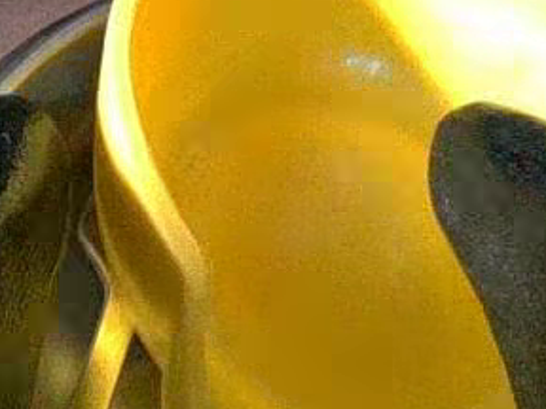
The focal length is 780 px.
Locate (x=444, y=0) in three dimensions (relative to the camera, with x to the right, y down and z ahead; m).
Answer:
(0.034, -0.040, 0.151)

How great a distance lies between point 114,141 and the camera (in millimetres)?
93

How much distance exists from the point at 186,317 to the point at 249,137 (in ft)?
0.236

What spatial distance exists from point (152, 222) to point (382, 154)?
0.271 feet

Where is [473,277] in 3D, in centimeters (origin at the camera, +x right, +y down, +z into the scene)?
(2.5, 0.9, 10.2)

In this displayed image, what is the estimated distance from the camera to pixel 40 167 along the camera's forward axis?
0.272ft

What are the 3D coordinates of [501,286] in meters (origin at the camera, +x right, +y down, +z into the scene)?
(0.027, 0.009, 0.094)

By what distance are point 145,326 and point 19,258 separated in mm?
30

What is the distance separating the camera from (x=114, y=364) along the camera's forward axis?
4.06 inches

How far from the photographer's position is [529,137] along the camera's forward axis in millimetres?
91

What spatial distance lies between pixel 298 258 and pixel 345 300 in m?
0.012

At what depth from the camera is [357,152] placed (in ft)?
0.528

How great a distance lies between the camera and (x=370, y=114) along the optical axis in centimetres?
16.2

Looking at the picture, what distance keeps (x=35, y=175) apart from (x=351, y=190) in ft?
0.285

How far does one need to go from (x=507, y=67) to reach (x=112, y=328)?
0.094 metres

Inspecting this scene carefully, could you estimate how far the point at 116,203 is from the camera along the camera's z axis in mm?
94

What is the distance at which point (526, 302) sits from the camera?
3.44 inches

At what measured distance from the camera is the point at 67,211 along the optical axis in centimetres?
9.5
